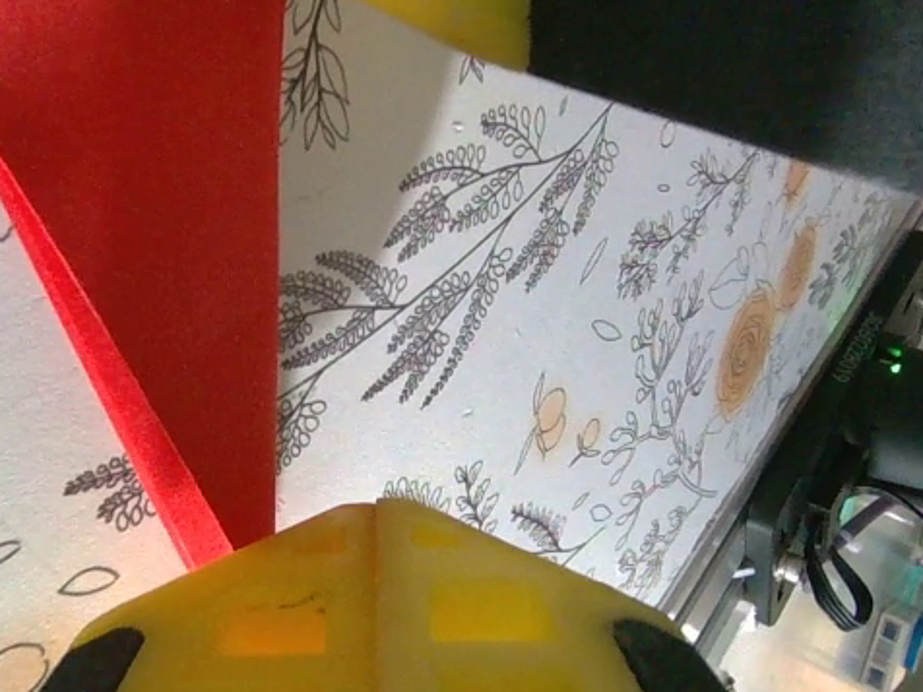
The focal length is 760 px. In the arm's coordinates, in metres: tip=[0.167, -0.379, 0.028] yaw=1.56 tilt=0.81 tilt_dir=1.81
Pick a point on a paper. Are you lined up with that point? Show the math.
Paper: at (127, 128)
Spot straight below the gripper: (309, 501)
Gap right in the picture ≈ -0.023 m
Gap up in the picture ≈ 0.053 m
Picture right, in the arm's axes = (cos(yaw), sin(yaw)) = (cos(1.56), sin(1.56)) = (0.011, 1.000)
Picture up, in the arm's axes = (-sin(yaw), cos(yaw)) = (-1.000, 0.011)
Move = gap right × picture right + gap up × picture up = -0.023 × (0.011, 1.000) + 0.053 × (-1.000, 0.011) = (-0.053, -0.022) m
New position = tip + move = (0.167, -0.379) + (-0.053, -0.022) = (0.114, -0.401) m
Distance to move = √((-0.053)² + (-0.022)²) = 0.057 m
Lined up (within 0.02 m)? 0.057 ≥ 0.02, so no
